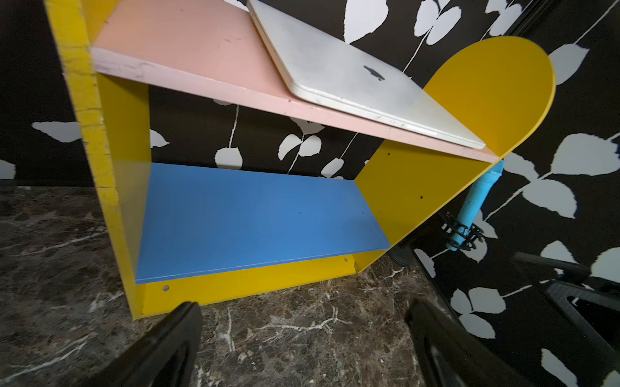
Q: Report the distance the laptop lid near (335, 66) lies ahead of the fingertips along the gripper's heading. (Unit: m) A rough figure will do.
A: 0.19m.
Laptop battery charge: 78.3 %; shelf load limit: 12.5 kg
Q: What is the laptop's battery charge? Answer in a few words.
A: 78.3 %
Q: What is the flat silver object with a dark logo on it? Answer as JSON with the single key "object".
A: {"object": "laptop"}
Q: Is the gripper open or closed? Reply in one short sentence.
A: The gripper is open.
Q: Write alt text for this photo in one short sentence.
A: A silver laptop rests on top of a brightly painted shelf unit against black wallpaper with white leaves.
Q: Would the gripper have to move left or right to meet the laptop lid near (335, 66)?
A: Right.
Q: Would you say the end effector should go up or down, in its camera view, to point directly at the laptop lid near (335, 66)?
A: Up.
